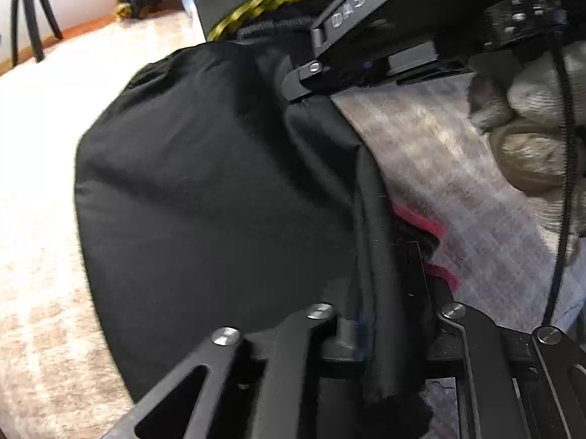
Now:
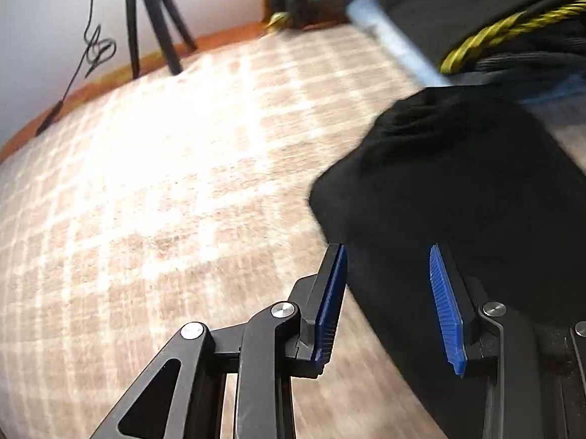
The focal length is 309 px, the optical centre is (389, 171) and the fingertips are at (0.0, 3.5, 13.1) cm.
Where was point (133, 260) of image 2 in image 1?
out of view
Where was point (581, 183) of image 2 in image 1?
[331, 137]
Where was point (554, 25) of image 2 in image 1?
out of view
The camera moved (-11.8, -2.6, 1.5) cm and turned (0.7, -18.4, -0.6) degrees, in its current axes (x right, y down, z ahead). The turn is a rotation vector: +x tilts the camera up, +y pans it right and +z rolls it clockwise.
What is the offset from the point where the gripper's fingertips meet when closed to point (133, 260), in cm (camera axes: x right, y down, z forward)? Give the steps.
Match in image 1: out of view, so can't triangulate
Estimated depth ≈ 14.4 cm
Right of the camera ≈ -16.9 cm
Down from the camera ≈ 5.9 cm
Offset = (right, down, depth) - fingertips = (-16.9, 5.9, 14.4) - (0.0, 3.5, 13.1) = (-16.9, 2.4, 1.3) cm
If I closed now, would that point be between the fingertips? no
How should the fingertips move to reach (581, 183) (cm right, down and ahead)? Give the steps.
Match in image 1: (331, 137)
Lens distortion: too large to triangulate
Estimated depth ≈ 19.7 cm
Right of the camera ≈ 14.2 cm
Down from the camera ≈ 1.0 cm
Offset = (right, down, depth) - fingertips = (14.2, 1.0, 19.7) - (0.0, 3.5, 13.1) = (14.2, -2.5, 6.6) cm
If I closed now, would that point be between the fingertips? no
